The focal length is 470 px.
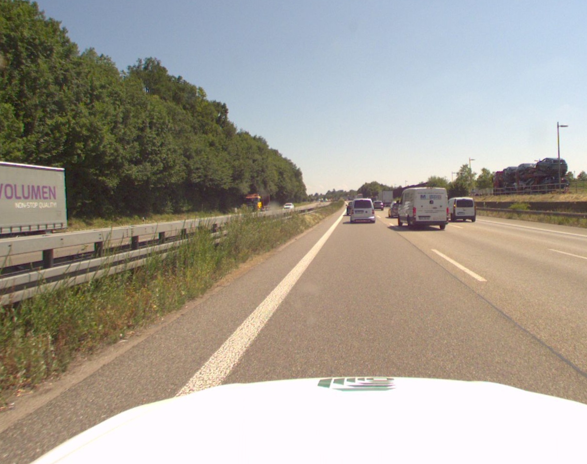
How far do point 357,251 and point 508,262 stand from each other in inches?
189

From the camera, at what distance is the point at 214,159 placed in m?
80.3

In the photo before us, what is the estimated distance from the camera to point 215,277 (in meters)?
10.1

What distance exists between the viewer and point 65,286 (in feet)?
20.5

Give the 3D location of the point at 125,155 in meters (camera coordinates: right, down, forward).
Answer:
(-16.70, -7.78, 49.81)

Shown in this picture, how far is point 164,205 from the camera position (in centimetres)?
6733

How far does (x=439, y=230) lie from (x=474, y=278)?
51.8 feet

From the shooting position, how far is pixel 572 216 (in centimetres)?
2739

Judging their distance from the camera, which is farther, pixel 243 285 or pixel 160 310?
pixel 243 285

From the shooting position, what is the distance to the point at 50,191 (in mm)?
26401

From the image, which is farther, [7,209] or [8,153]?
[8,153]

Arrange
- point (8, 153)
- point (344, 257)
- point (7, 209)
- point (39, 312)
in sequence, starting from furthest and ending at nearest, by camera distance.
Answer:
point (8, 153) → point (7, 209) → point (344, 257) → point (39, 312)

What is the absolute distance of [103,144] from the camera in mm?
45774

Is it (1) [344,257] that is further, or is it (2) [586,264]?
(1) [344,257]

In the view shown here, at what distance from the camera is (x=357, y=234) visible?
74.8 feet

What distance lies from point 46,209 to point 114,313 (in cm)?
2198

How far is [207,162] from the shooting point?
76744mm

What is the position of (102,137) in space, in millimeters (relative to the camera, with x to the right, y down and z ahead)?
(-16663, -8367, 43635)

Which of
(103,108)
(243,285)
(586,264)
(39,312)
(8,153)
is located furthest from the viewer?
(103,108)

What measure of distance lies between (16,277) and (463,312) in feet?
18.7

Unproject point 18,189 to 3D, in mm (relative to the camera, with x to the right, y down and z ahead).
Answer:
(-12734, -2072, 23724)

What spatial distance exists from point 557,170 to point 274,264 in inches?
1756

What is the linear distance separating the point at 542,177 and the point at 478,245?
40374 millimetres
